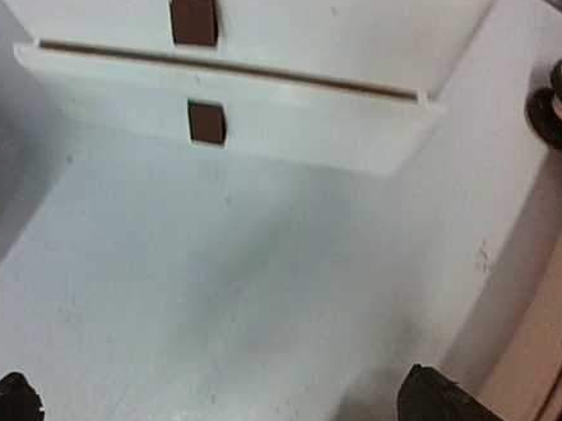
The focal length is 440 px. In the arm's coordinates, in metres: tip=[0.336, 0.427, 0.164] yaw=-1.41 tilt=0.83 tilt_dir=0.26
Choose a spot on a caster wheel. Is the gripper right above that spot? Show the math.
Caster wheel: at (543, 119)
Where the gripper would land: (250, 365)
Error right in the image ≈ 0.228 m
Error up in the image ≈ 0.150 m
Image right, in the arm's axes = (cos(yaw), sin(yaw)) = (cos(-1.41), sin(-1.41)) = (0.160, -0.987)
Image up, in the arm's axes = (-sin(yaw), cos(yaw)) = (0.987, 0.160)
Move = error right * image right + error up * image up = 0.228 * (0.160, -0.987) + 0.150 * (0.987, 0.160) = (0.185, -0.201) m
Goal = tip + move = (0.336, 0.427) + (0.185, -0.201) = (0.521, 0.226) m
Distance to move = sqrt(0.185^2 + (-0.201)^2) = 0.273 m
Lined up (within 0.02 m)? 0.273 >= 0.02, so no
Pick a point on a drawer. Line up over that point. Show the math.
Drawer: at (286, 119)
Where the gripper would land: (250, 365)
Error right in the image ≈ 0.026 m
Error up in the image ≈ 0.134 m
Image right, in the arm's axes = (cos(yaw), sin(yaw)) = (cos(-1.41), sin(-1.41)) = (0.160, -0.987)
Image up, in the arm's axes = (-sin(yaw), cos(yaw)) = (0.987, 0.160)
Move = error right * image right + error up * image up = 0.026 * (0.160, -0.987) + 0.134 * (0.987, 0.160) = (0.136, -0.004) m
Goal = tip + move = (0.336, 0.427) + (0.136, -0.004) = (0.472, 0.423) m
Distance to move = sqrt(0.136^2 + (-0.004)^2) = 0.136 m
Already lined up (within 0.02 m)? 0.136 >= 0.02, so no
